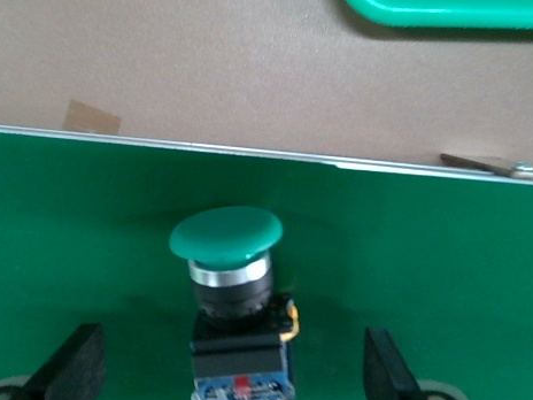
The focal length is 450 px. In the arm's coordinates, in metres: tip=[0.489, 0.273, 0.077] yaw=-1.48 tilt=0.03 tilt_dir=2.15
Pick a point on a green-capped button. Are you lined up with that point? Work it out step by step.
Green-capped button: pixel (228, 291)
Where the gripper would land: (237, 338)
Error right in the image ≈ -0.002 m
Error up in the image ≈ 0.022 m
Image right, in the arm's axes = (cos(yaw), sin(yaw)) = (cos(-1.48), sin(-1.48)) = (0.091, -0.996)
Image up, in the arm's axes = (-sin(yaw), cos(yaw)) = (0.996, 0.091)
Move = error right * image right + error up * image up = -0.002 * (0.091, -0.996) + 0.022 * (0.996, 0.091) = (0.022, 0.004) m
Goal = tip + move = (0.489, 0.273) + (0.022, 0.004) = (0.511, 0.277) m
Distance to move = sqrt(0.022^2 + 0.004^2) = 0.022 m
Lined up (within 0.02 m)? 0.022 >= 0.02, so no
